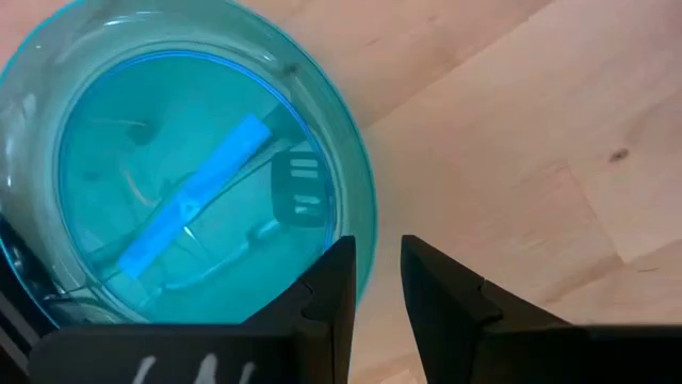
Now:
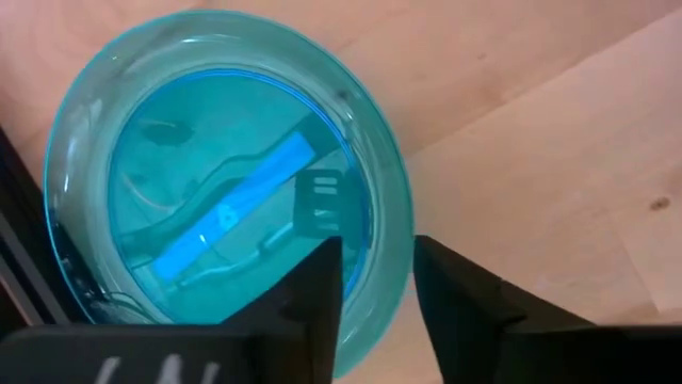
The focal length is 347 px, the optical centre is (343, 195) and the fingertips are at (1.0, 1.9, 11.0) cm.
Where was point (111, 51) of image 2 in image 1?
[34, 41]
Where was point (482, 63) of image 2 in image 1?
[433, 24]
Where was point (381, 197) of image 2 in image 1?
[341, 174]
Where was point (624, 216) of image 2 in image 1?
[586, 170]
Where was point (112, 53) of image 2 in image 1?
[36, 43]
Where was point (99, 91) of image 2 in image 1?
[30, 84]
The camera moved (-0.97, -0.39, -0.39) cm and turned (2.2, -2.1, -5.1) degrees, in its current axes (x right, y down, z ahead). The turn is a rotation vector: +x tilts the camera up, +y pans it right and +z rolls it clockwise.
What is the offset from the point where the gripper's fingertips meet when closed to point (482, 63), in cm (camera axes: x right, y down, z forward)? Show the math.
Match in image 1: (433, 24)
Lens distortion: small
Corrected for the turn = (433, 24) rotated by (-2.2, 2.1, 5.1) degrees = (459, 48)
Parallax in x = 459 - 482 = -23 px
Pixels from centre = 459 - 343 = 116 px
Depth = (focal length * move right - pixels from centre * move ahead) / parallax = (347 * (-0.97) - 116 * (-0.39)) / (-23) = (-336.59 - (-45.24)) / (-23) = -291.35 / (-23) = 12.7 cm
Right of the camera = (x - centre x) * depth / focal length = (482 - 343) * 12.7 / 347 = 5.1 cm
Down from the camera = (y - centre y) * depth / focal length = (63 - 195) * 12.7 / 347 = -4.8 cm
Offset = (right, down, depth) - fingertips = (5.1, -4.8, 12.7) - (1.0, 1.9, 11.0) = (4.1, -6.7, 1.7) cm
Would the fingertips close on that exact spot? no
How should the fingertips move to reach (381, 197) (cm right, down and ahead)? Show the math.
Match in image 1: (341, 174)
Lens distortion: small
Corrected for the turn = (341, 174) rotated by (-2.2, 2.1, 5.1) degrees = (355, 188)
Parallax in x = 355 - 381 = -26 px
Pixels from centre = 355 - 343 = 12 px
Depth = (focal length * move right - pixels from centre * move ahead) / parallax = (347 * (-0.97) - 12 * (-0.39)) / (-26) = (-336.59 - (-4.68)) / (-26) = -331.91 / (-26) = 12.8 cm
Right of the camera = (x - centre x) * depth / focal length = (381 - 343) * 12.8 / 347 = 1.4 cm
Down from the camera = (y - centre y) * depth / focal length = (197 - 195) * 12.8 / 347 = 0.1 cm
Offset = (right, down, depth) - fingertips = (1.4, 0.1, 12.8) - (1.0, 1.9, 11.0) = (0.4, -1.8, 1.8) cm
Would the fingertips close on that exact spot? no
